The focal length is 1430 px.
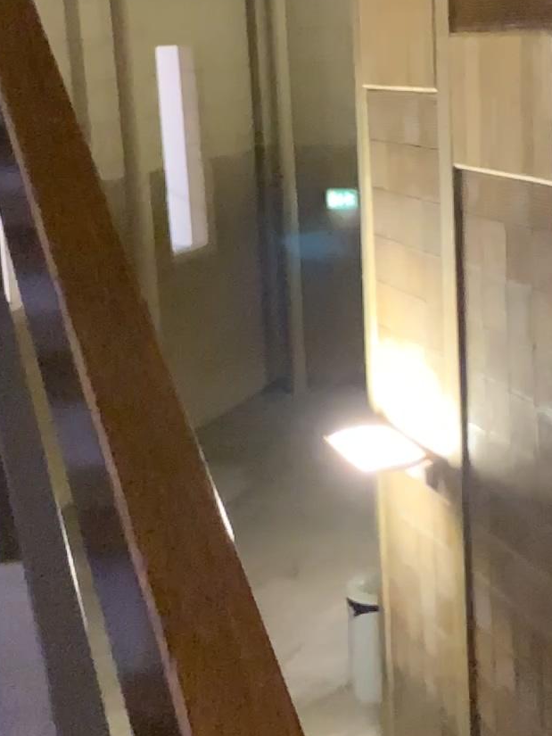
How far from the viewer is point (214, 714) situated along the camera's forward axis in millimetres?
558

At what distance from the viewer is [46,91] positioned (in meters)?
0.98

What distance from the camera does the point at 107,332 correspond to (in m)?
0.77

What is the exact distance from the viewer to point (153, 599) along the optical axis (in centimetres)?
63

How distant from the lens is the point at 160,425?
2.31ft

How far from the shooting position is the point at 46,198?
874mm
